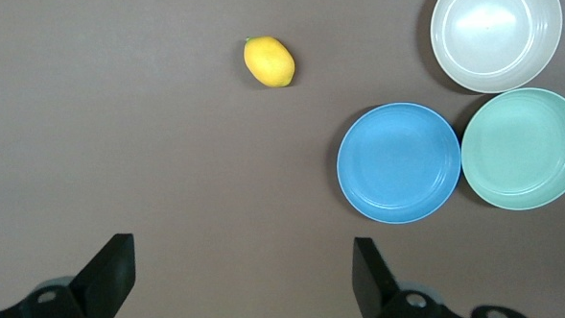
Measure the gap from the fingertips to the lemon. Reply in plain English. 15.7 inches.
